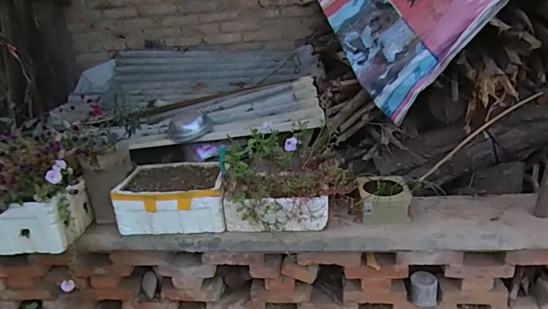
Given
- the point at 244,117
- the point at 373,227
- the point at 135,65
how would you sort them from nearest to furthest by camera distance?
the point at 373,227
the point at 244,117
the point at 135,65

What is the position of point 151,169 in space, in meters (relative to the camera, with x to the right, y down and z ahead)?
(-0.508, 0.062, 1.660)

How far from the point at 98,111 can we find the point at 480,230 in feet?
4.92

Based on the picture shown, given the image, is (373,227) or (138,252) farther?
(138,252)

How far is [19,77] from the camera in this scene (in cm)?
224.7

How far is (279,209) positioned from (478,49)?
914mm

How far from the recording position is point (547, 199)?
1373mm

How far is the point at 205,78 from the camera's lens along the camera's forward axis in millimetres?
2302

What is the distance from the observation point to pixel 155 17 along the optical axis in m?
2.56

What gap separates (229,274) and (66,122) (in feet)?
3.01

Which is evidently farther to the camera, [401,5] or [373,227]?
[401,5]

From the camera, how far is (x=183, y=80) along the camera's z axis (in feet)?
7.58

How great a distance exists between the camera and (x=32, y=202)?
1.35 m

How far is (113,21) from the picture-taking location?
2.54 m

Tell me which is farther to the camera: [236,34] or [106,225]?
[236,34]

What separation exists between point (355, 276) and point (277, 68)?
1179 mm

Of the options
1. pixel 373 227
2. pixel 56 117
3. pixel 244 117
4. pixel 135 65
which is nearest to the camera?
pixel 373 227

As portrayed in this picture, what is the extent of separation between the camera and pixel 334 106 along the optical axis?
1.69 m

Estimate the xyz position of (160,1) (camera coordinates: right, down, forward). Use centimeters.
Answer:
(-71.0, -96.4, 251.9)

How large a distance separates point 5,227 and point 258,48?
167.2 cm

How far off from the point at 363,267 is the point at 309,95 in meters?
0.75

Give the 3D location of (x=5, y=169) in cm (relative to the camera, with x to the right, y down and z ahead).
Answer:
(-84.0, 4.7, 125.2)

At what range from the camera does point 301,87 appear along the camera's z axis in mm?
1805
